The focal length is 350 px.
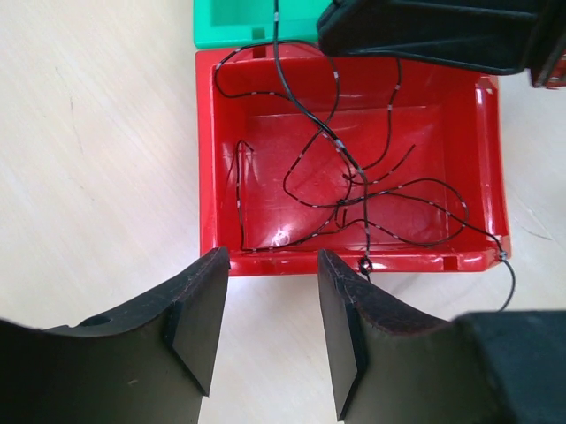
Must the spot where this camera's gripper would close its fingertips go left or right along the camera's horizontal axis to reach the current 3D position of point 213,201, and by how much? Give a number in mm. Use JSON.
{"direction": "left", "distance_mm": 31}

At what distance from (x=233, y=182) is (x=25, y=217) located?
183mm

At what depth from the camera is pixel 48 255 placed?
26.1 cm

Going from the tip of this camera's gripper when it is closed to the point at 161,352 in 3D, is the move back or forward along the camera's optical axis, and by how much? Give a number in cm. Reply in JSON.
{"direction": "back", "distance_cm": 7.8}

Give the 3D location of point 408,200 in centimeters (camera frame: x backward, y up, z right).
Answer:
(-24.2, 1.1, 8.6)

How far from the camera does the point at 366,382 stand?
0.06 meters

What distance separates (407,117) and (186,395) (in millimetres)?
225

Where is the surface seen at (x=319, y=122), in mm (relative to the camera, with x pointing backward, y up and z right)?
(-240, 66, 24)

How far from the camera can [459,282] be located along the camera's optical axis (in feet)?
0.79

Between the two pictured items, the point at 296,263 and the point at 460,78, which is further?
the point at 460,78

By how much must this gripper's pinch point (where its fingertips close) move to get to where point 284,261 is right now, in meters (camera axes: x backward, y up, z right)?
(-0.021, -0.006, 0.005)

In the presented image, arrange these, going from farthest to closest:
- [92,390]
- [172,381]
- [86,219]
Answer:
1. [86,219]
2. [172,381]
3. [92,390]

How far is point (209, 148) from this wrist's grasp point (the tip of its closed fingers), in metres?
0.07

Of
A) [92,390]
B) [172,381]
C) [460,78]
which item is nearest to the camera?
[92,390]

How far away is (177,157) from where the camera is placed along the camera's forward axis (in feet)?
0.85

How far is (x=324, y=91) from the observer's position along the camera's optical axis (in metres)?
0.21

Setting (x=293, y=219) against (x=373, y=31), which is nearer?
(x=373, y=31)

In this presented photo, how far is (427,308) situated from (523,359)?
0.750ft

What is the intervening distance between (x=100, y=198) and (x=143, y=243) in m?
0.05

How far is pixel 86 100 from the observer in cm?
26.5

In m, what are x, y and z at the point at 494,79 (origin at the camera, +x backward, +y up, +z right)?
(-0.202, 0.081, 0.124)

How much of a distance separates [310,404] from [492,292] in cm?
14.8

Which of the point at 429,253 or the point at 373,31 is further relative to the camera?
the point at 429,253

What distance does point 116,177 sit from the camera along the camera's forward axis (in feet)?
0.85

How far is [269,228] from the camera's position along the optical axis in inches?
9.75

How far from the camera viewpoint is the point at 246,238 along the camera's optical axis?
9.69 inches
